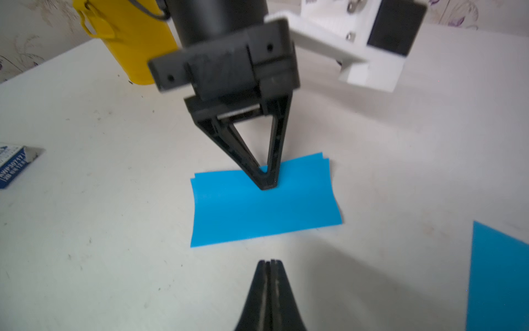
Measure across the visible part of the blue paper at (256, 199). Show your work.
True span: about 12.2 cm
Edge pixels: (195, 209), (331, 188)
Apparent span = sqrt((331 - 195)^2 + (209 - 188)^2) = 138 px
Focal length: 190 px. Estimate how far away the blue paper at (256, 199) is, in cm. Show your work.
Distance = focal length * true span / apparent span = 190 * 12.2 / 138 = 16.8 cm
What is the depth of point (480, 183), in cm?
15.2
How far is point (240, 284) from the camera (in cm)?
13.1
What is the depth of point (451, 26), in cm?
29.2
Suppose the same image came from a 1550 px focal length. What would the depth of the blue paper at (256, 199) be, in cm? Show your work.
Distance = focal length * true span / apparent span = 1550 * 12.2 / 138 = 137.0 cm
